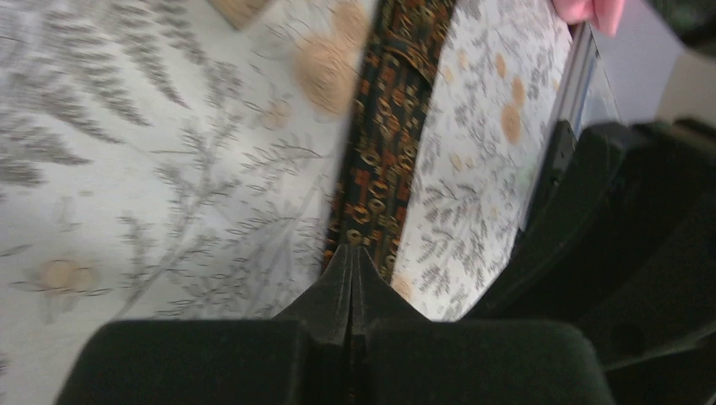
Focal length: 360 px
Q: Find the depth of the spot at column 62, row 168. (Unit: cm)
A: 12.6 centimeters
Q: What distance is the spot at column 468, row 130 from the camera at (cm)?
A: 30.1 centimeters
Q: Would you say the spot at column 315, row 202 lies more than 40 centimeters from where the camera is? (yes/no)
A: no
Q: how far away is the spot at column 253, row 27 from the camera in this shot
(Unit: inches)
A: 7.0 inches
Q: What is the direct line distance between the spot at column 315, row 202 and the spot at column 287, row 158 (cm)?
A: 2.8 centimeters
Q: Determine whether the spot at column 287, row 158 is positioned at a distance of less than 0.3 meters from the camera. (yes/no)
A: yes
